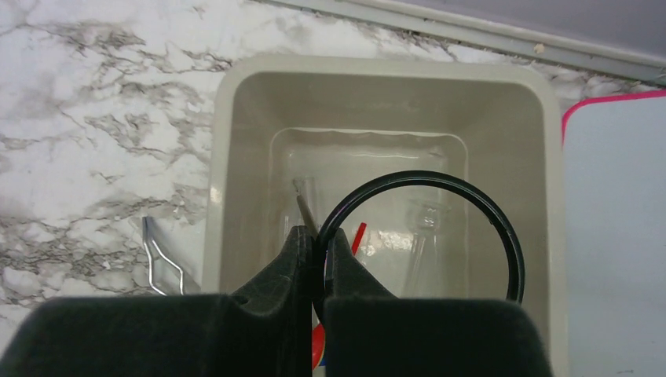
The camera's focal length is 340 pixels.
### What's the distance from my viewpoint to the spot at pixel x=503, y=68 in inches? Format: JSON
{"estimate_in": 8}

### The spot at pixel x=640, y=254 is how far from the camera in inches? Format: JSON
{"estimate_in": 11}

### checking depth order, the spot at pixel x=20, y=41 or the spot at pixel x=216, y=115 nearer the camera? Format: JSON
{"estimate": "spot at pixel x=216, y=115"}

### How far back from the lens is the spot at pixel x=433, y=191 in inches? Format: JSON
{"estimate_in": 14}

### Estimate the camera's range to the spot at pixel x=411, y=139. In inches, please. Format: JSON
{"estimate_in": 13}

